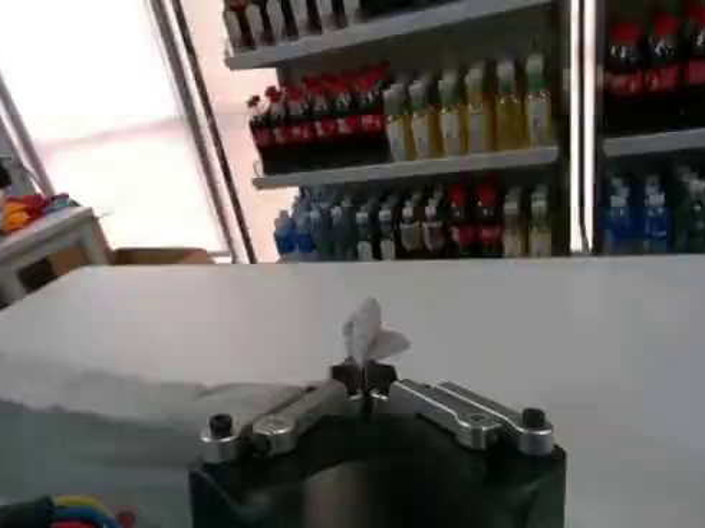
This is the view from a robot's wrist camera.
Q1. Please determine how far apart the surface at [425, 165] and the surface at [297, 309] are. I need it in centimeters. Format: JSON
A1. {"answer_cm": 82.4}

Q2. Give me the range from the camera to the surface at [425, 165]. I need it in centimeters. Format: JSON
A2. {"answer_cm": 126.3}

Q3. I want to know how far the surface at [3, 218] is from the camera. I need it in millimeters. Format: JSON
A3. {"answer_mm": 1257}

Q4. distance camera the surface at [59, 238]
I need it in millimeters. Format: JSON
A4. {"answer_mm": 1272}

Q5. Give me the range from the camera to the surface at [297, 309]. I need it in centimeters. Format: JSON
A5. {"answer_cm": 54.4}

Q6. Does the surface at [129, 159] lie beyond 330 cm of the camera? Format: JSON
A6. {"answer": false}

